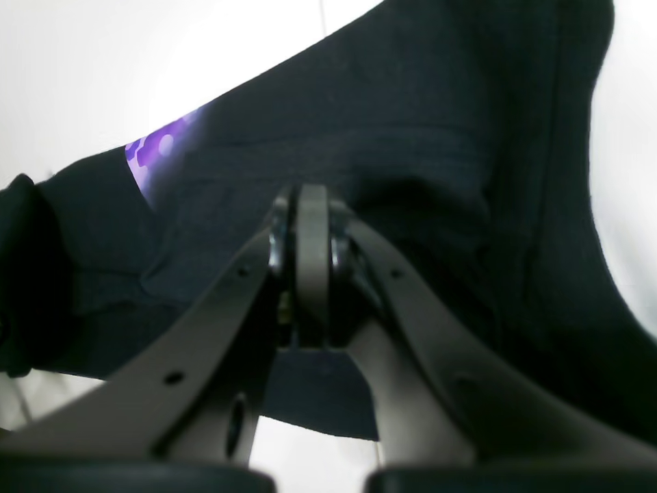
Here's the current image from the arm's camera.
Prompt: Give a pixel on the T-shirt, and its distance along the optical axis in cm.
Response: column 427, row 157, 15.9cm

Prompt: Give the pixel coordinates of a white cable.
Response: I can't spot any white cable.

